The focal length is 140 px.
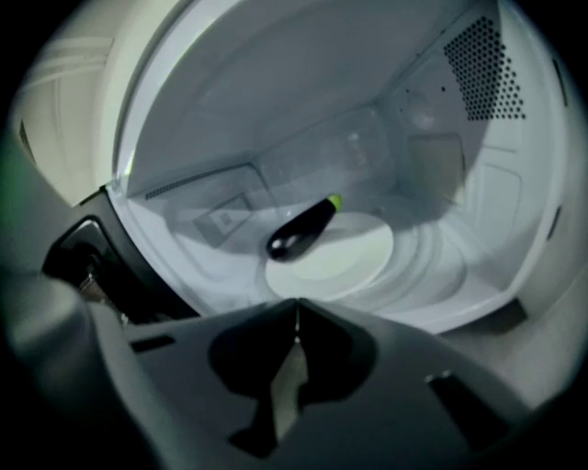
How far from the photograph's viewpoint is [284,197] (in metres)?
0.325

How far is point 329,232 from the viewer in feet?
0.618

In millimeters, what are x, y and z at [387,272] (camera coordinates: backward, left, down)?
(-109, -82, 35)

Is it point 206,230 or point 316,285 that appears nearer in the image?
point 316,285

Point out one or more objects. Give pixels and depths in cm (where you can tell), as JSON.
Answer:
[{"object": "microwave", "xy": [488, 212]}, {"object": "eggplant", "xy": [304, 227], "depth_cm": 17.7}, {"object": "turntable plate", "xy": [358, 262], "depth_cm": 13.0}]

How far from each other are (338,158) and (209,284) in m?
0.300

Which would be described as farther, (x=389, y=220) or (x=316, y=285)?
(x=389, y=220)

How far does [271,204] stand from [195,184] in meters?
0.186

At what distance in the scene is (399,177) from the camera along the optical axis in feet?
0.693

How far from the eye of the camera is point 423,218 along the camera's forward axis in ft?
0.452

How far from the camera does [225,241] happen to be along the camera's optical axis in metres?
0.207

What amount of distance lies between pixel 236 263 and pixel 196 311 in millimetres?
89

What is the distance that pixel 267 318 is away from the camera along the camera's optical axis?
6.9 cm

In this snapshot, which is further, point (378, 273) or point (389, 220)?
point (389, 220)

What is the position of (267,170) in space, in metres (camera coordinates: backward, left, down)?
(-0.299, 0.067, -0.146)

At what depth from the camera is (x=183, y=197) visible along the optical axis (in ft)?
0.470

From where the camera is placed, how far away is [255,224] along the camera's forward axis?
283 millimetres

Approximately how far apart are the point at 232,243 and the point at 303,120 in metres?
0.238
